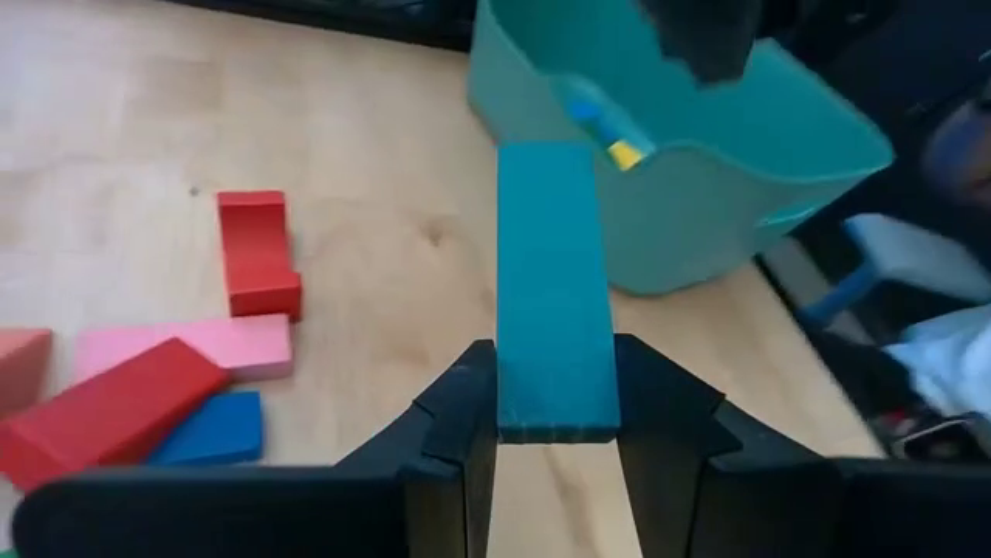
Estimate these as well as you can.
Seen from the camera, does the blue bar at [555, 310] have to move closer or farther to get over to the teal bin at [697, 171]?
farther

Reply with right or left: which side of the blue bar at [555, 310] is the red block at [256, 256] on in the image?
left

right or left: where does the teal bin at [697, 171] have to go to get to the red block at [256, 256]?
left

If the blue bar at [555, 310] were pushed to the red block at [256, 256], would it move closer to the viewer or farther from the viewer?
farther

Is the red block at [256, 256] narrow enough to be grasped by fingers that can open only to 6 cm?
Yes

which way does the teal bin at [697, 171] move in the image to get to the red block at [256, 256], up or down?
down

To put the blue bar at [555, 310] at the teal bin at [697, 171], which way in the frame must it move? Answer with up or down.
up

